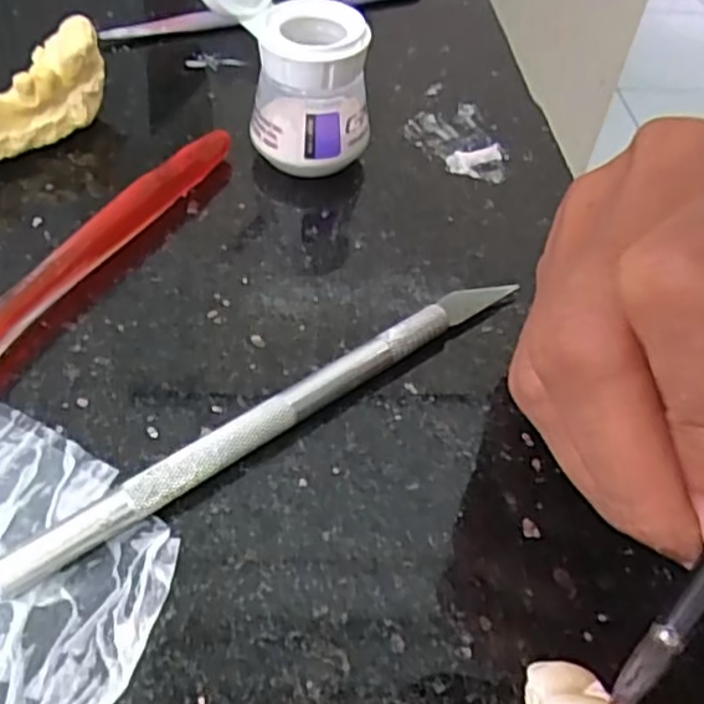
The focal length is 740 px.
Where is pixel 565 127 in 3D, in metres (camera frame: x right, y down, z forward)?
(0.370, -0.393, 1.281)

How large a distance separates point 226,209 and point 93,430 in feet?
0.269

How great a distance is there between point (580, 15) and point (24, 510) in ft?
3.767

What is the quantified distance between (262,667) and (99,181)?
17.5 cm

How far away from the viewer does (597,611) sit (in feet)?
0.511

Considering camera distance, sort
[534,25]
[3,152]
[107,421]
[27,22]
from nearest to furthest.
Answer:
[107,421] < [3,152] < [27,22] < [534,25]

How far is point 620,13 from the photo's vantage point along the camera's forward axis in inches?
44.42

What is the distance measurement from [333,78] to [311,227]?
0.043m

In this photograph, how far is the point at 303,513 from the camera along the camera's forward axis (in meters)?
0.162

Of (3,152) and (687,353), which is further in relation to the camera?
(3,152)

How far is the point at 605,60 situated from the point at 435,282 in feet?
3.790

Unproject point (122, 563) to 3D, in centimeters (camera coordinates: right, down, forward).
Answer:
(-4.6, 4.2, 15.2)

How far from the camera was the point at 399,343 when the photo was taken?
184mm

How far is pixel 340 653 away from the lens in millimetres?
146

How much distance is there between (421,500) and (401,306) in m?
0.056

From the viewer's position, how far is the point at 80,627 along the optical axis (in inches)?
5.67

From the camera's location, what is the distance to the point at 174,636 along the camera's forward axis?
0.145 m

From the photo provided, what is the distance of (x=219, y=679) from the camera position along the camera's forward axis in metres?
0.141

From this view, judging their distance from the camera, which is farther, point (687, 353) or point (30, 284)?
point (30, 284)

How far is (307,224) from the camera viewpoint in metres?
0.218

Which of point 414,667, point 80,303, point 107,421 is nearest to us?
point 414,667

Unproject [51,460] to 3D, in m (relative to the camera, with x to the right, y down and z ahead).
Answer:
(-0.066, 0.023, 0.164)

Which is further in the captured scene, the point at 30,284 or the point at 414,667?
the point at 30,284
